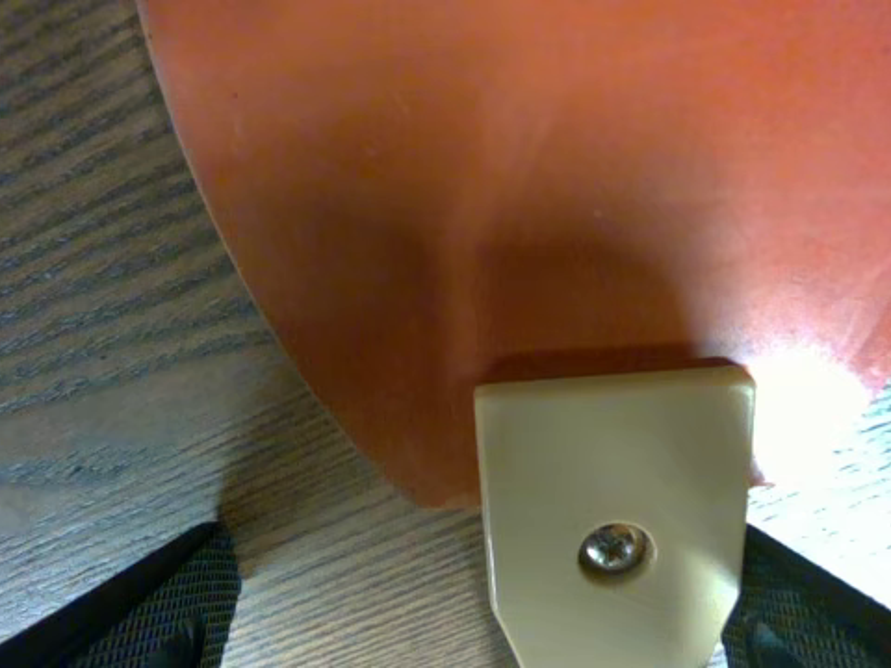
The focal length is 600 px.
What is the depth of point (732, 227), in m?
0.078
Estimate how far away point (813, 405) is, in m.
0.085
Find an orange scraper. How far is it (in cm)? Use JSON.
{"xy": [600, 216], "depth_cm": 7.7}
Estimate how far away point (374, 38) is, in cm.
6.9
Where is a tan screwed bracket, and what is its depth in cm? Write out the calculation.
Pixel: (609, 448)
Edge pixels: (487, 533), (744, 513)
Span in pixels = √((744 − 487)² + (533 − 513)²) = 258 px
Real span ≈ 3.3 cm
Distance from the camera = focal length × real span ÷ span in pixels = 600 × 3.3 ÷ 258 = 7.7 cm
